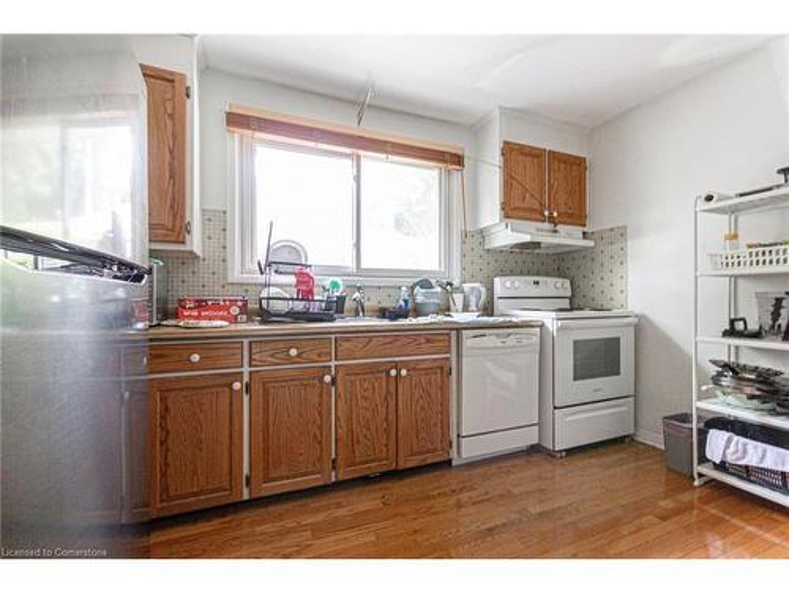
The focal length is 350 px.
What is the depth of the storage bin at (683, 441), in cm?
194.0
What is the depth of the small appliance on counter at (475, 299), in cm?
257.8
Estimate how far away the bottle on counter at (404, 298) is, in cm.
238.8
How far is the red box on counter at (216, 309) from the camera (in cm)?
177.9
